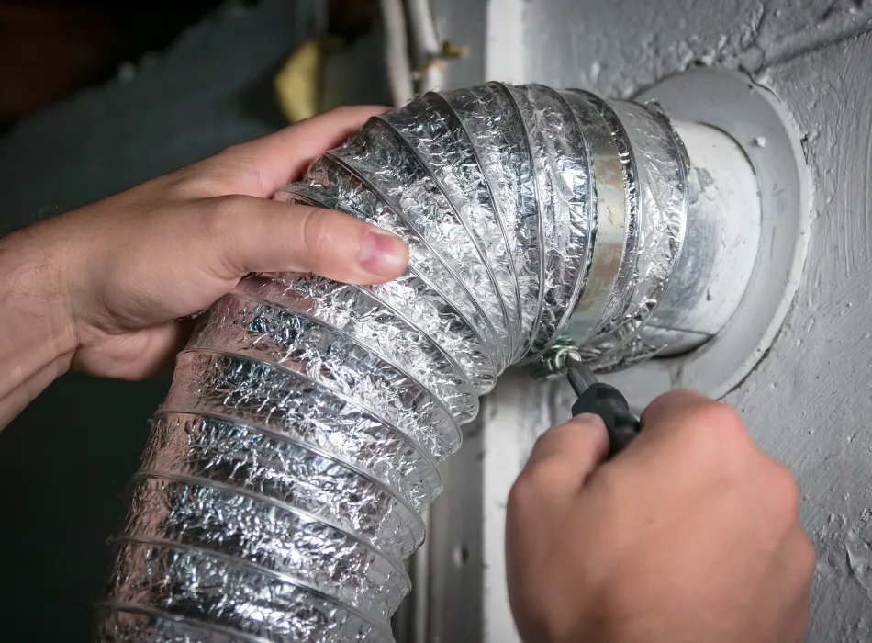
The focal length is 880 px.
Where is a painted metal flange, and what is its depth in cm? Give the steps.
Position in the image: (776, 231)
Endpoints: (718, 396), (756, 84)
Size in the image = √((756 − 718)² + (396 − 84)²) = 314 px
Physical size ≈ 14.5 cm
Depth = focal length × physical size ÷ size in the image = 880 × 14.5 ÷ 314 = 40.6 cm
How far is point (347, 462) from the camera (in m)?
0.325
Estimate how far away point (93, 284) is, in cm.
40.1
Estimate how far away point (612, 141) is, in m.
0.367
